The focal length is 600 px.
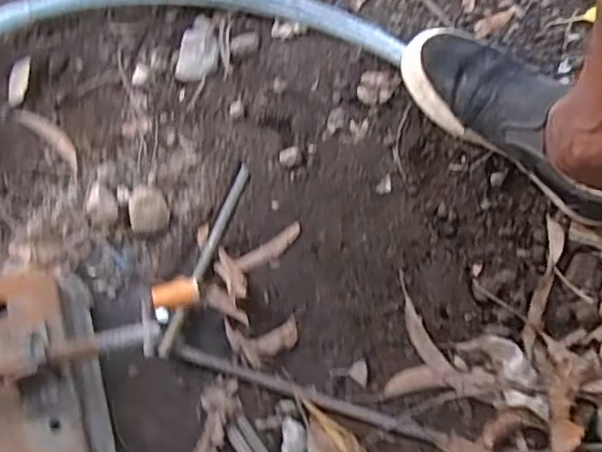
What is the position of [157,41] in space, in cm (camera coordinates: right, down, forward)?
(-15.9, -20.3, 65.7)

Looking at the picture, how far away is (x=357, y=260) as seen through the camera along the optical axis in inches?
24.03

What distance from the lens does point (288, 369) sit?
0.574m

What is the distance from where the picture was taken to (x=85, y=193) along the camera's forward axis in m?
0.608

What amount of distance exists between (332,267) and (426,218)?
4.35 inches

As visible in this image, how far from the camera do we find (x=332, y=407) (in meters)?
0.564

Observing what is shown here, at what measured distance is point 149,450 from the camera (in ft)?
1.805

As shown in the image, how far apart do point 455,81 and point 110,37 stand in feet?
1.204

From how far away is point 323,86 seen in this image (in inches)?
26.14

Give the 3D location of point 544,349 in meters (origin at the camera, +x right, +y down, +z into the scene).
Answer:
(0.228, 0.117, 0.586)

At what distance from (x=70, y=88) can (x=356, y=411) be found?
17.51 inches

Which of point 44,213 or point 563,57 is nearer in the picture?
point 44,213

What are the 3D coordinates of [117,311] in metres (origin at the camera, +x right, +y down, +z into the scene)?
(-0.184, 0.086, 0.581)

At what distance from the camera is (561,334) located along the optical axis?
598 millimetres

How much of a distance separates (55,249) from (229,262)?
0.581 feet

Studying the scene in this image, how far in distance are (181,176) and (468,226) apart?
0.974 feet

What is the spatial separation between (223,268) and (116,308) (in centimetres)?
11.5

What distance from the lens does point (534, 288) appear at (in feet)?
2.013

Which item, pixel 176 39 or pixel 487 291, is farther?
pixel 176 39

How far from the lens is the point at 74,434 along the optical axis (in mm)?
462
